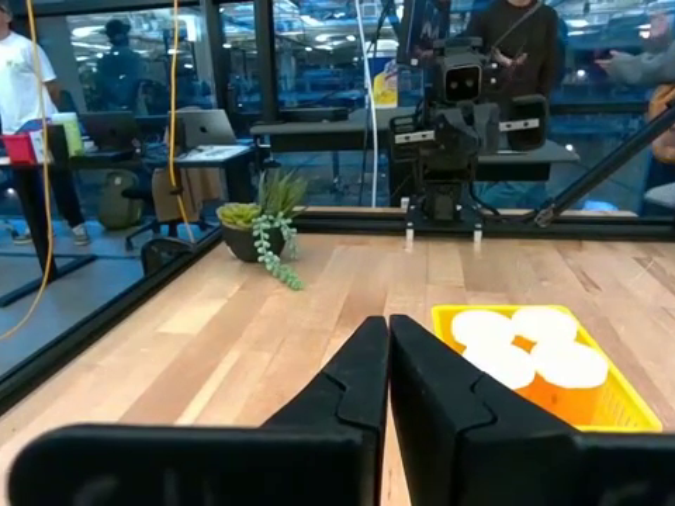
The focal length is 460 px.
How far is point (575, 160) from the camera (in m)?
1.065
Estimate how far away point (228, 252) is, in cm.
72.9
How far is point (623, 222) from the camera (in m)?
0.730
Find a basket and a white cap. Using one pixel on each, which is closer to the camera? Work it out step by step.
Basket: pixel (623, 413), depth ≈ 27.6 cm
White cap: pixel (505, 363), depth ≈ 30.5 cm
Compare the depths: 27.6 < 30.5
Answer: basket
